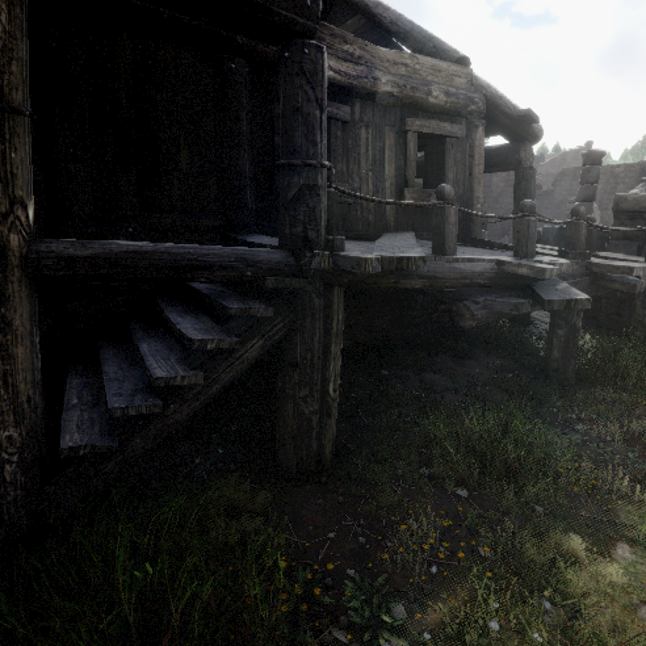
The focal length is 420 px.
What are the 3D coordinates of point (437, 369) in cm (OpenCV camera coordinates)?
(189, 75, 702)

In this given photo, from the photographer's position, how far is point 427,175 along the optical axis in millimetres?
7785

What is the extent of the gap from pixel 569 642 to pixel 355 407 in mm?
3226

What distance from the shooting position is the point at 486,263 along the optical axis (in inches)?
200

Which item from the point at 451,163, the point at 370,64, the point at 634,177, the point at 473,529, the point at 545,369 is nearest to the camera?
the point at 473,529

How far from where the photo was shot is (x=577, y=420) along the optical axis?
544 centimetres

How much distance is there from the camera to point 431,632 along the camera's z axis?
2678mm

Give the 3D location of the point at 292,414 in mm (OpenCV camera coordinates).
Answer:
(-287, 836, 3920)

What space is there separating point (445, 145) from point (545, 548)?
6.35 m

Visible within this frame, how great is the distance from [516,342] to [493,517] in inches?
219

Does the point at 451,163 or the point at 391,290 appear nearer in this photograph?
the point at 391,290

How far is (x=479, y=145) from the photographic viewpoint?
25.2 feet

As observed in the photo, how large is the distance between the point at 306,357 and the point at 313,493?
1233 mm

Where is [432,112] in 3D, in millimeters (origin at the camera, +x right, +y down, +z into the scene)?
(1888, -3642, 7140)

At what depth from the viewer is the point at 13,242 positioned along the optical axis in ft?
8.45

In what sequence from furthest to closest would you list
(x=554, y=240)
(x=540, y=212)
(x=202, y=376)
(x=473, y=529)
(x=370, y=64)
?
(x=540, y=212), (x=554, y=240), (x=370, y=64), (x=473, y=529), (x=202, y=376)

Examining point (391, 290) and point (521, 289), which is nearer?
point (521, 289)

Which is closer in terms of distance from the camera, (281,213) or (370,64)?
(281,213)

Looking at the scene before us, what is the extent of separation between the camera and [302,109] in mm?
3505

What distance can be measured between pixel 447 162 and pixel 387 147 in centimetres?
132

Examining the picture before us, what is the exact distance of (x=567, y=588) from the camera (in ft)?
9.09

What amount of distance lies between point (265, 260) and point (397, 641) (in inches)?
107

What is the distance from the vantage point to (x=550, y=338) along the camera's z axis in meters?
6.78
